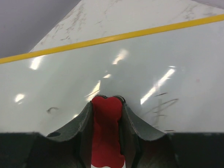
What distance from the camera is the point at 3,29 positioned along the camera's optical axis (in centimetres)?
35.8

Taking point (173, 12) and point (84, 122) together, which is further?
point (173, 12)

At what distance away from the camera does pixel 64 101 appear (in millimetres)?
160

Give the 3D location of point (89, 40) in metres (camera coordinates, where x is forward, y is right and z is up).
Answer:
(0.340, -0.052, 0.104)

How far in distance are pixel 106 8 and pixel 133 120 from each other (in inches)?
13.84

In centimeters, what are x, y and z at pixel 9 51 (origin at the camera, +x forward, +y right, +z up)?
(39.4, -28.4, 9.2)

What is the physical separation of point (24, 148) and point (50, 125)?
14.4cm

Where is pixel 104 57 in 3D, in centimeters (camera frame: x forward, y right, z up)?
(14.6, -0.7, 2.7)

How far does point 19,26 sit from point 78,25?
164mm

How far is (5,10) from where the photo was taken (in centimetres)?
34.2

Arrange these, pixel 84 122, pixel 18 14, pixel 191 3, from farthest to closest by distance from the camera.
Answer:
pixel 18 14 > pixel 191 3 > pixel 84 122

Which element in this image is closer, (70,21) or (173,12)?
(173,12)

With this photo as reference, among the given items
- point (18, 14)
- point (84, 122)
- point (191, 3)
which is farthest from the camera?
point (18, 14)

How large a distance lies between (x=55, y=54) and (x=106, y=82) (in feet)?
0.192

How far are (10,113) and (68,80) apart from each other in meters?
0.081

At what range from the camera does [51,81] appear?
15.5cm

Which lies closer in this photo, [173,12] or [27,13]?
[173,12]

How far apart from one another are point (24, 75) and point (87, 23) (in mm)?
257

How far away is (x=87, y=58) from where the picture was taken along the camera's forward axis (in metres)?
0.148

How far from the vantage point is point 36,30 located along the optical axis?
1.376 ft

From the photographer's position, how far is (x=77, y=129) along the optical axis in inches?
3.11

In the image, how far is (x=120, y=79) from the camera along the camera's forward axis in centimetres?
14.9

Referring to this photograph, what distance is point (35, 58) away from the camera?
14.6cm
